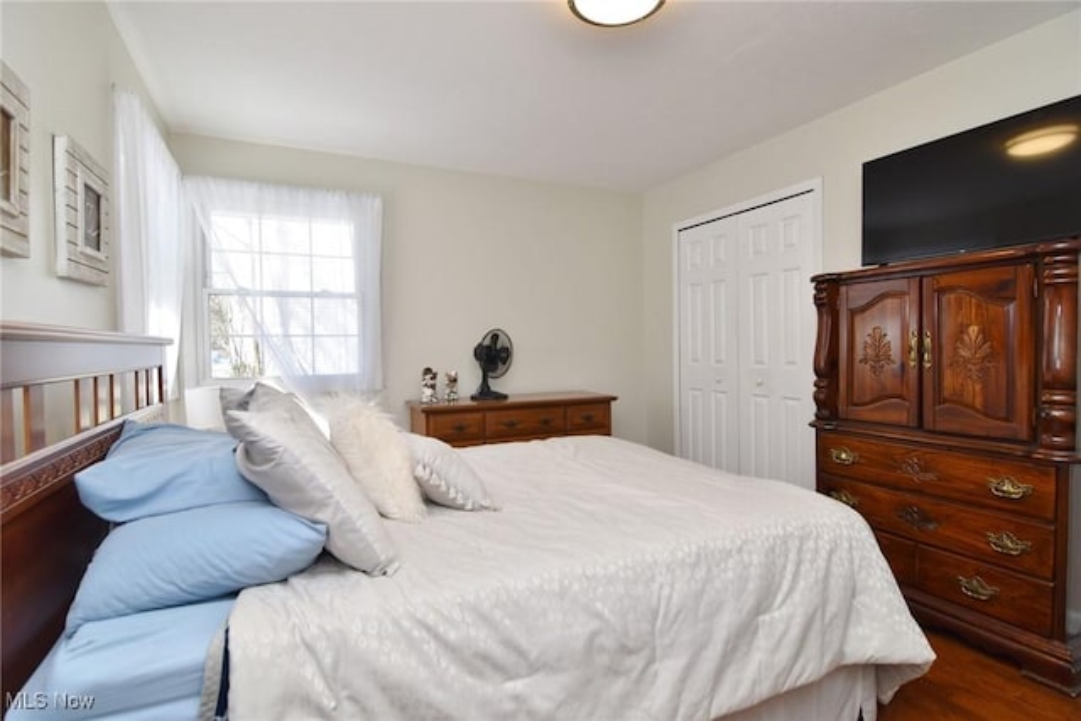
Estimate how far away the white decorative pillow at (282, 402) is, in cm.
157.5
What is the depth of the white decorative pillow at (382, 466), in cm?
159.9
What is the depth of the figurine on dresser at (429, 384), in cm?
376.4
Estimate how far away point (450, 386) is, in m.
3.83
